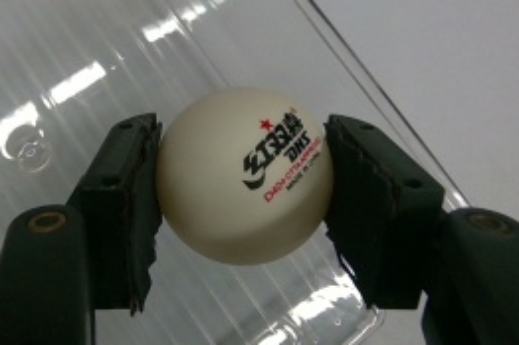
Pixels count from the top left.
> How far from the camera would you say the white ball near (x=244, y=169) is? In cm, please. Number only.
8.3
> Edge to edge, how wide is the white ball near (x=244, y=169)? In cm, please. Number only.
3.6
